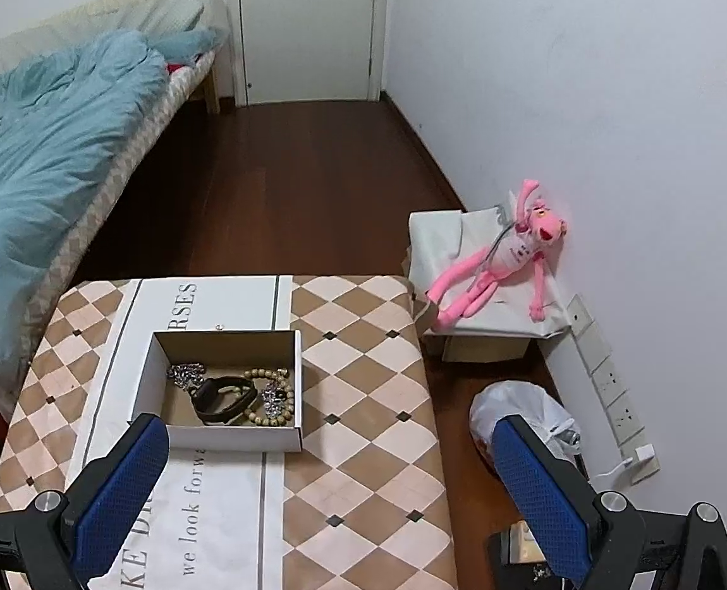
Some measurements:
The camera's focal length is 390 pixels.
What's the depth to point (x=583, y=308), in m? Looks like 0.781 metres.
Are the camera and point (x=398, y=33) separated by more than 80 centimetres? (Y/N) Y
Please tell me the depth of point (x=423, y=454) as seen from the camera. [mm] 408 millimetres from the camera.
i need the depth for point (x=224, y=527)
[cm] Somewhere near 32.9 centimetres.
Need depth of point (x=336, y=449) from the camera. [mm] It's 405 millimetres away.
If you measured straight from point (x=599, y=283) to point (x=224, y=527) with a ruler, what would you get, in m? Looks like 0.802 metres.
